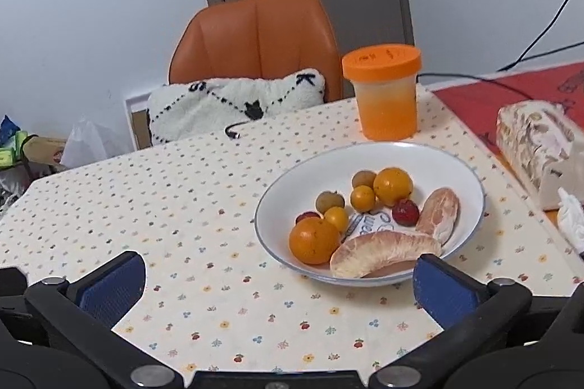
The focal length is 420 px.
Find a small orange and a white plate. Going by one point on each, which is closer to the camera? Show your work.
Small orange: at (313, 236), depth ≈ 33.6 cm
White plate: at (431, 168), depth ≈ 40.1 cm
Compare the depths: 33.6 < 40.1
Closer: small orange
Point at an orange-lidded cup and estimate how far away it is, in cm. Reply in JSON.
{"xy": [381, 74], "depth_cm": 47.8}
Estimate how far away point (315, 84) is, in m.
0.947
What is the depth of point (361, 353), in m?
0.266
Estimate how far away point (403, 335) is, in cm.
27.0
